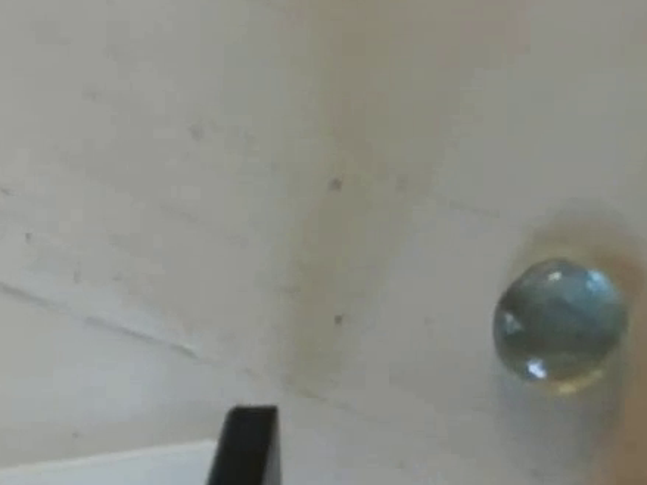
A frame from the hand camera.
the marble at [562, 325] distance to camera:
0.16 m
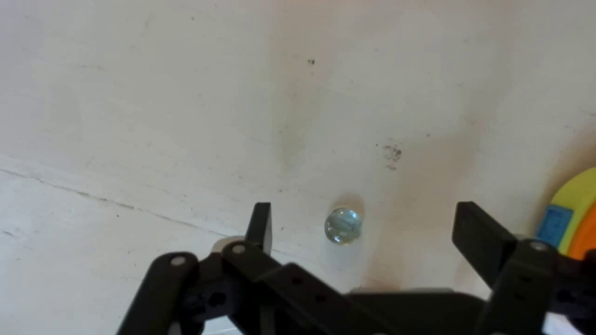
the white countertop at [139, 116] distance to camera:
0.17 m
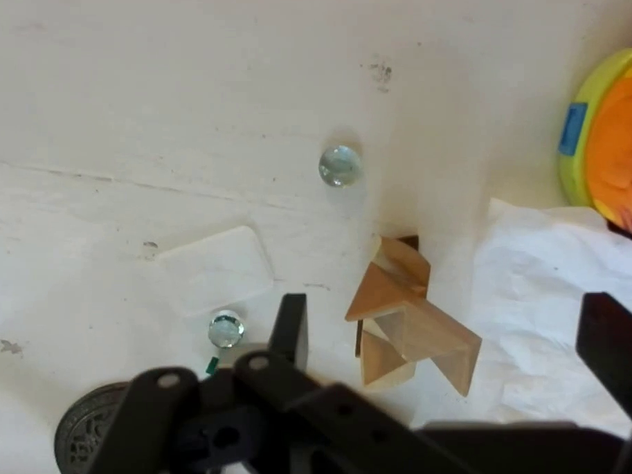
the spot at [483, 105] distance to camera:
0.23 m
